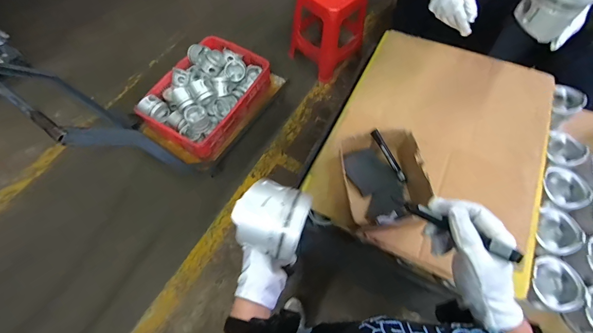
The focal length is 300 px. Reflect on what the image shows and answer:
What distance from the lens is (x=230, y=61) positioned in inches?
58.40

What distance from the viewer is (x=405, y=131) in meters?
0.664

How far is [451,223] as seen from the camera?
321mm

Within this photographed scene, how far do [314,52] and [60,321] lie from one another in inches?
78.05

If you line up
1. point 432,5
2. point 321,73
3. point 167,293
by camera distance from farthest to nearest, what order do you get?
point 321,73 → point 167,293 → point 432,5

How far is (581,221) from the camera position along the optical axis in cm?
70.6

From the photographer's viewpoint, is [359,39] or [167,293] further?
[359,39]

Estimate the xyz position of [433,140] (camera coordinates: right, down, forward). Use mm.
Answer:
(328, -62, 733)

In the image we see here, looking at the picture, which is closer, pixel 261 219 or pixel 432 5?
pixel 261 219

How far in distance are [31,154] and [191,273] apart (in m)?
1.564

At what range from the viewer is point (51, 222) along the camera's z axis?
4.679 ft

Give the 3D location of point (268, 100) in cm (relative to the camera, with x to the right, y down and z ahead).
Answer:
(-15.4, -35.4, 163.4)

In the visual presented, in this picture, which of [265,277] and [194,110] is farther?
[194,110]

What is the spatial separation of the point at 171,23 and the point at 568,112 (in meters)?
2.448

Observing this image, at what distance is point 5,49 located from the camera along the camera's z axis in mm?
1732

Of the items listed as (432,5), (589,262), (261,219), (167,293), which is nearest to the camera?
(261,219)

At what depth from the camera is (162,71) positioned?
1.845 metres

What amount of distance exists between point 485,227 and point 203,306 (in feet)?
4.187

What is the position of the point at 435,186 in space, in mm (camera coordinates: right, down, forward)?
(323, 46, 714)

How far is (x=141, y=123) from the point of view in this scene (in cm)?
157.7

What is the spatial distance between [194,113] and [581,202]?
1369 mm

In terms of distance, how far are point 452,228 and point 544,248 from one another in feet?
1.716

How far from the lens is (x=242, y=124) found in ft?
5.059
